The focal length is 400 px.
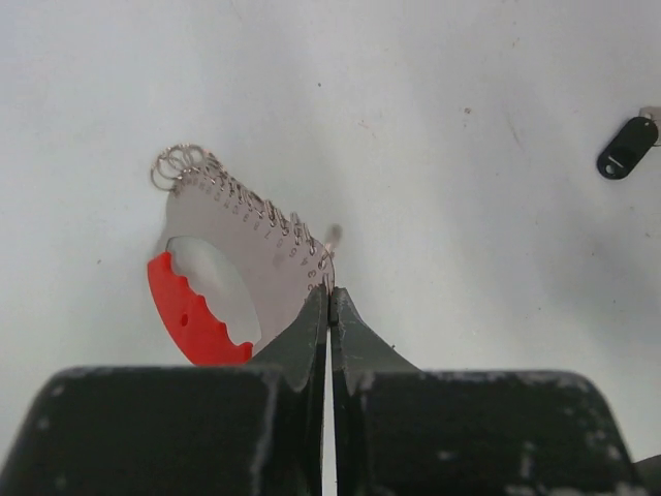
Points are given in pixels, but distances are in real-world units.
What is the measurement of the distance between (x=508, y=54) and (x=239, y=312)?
0.811 ft

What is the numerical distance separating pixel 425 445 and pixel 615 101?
0.324 metres

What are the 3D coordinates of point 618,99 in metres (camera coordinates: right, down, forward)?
(0.193, -0.103, 0.271)

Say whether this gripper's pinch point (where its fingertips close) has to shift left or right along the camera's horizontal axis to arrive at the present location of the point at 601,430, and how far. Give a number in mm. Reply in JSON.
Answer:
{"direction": "right", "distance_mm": 23}

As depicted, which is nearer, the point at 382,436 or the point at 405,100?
the point at 382,436

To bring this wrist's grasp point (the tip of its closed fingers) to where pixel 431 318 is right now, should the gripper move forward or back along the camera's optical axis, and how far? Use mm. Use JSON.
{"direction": "forward", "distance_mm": 106}

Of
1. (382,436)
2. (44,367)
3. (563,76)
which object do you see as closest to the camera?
(382,436)

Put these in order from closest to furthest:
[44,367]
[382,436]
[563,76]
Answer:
[382,436] → [44,367] → [563,76]

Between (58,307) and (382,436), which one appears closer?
(382,436)

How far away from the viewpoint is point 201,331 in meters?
0.237

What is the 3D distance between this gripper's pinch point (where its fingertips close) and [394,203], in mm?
127

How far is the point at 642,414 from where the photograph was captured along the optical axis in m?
0.257

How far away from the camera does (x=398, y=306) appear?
0.838 ft

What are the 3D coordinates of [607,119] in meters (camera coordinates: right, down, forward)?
(0.185, -0.089, 0.270)

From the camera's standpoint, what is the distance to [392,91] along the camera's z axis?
0.871ft

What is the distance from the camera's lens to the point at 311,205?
25.8 centimetres

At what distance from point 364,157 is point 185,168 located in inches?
4.50

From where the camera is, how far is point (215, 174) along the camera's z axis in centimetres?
25.2

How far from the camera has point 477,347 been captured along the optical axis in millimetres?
256

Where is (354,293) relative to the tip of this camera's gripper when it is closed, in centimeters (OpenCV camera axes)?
(1.5, 0.9, 10.6)

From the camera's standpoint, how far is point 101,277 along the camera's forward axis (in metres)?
0.249

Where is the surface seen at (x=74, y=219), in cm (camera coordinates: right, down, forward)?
(-16.3, -2.0, 25.1)

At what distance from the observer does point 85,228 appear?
0.251 meters

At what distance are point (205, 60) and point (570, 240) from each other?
26.7 cm

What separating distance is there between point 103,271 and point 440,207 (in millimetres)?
217

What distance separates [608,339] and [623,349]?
12mm
